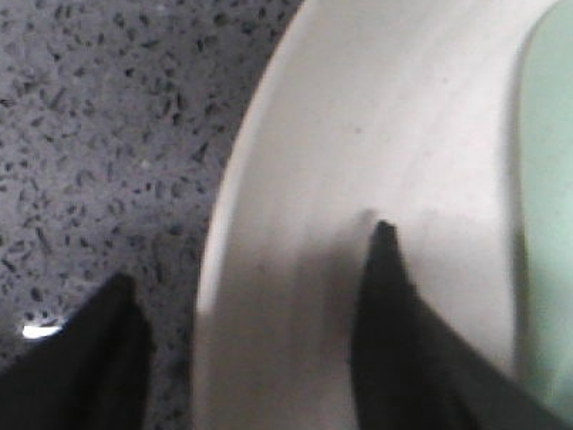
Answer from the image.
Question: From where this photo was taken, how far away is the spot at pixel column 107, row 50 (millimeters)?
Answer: 134 mm

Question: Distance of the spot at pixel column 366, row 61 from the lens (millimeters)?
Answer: 121 mm

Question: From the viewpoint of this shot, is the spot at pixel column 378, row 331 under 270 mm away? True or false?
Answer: True

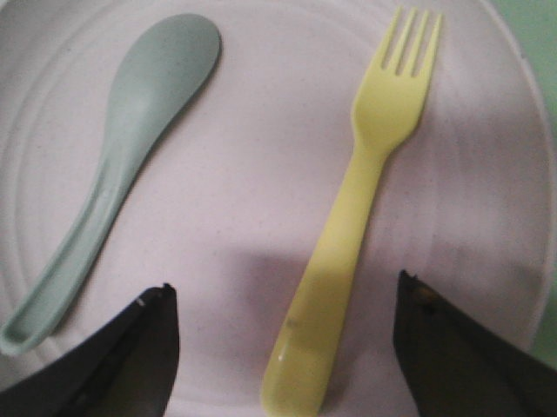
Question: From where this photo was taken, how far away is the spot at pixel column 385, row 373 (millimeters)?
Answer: 158 mm

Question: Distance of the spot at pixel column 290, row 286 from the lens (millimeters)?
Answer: 166 mm

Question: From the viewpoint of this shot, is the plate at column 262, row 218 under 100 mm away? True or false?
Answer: False

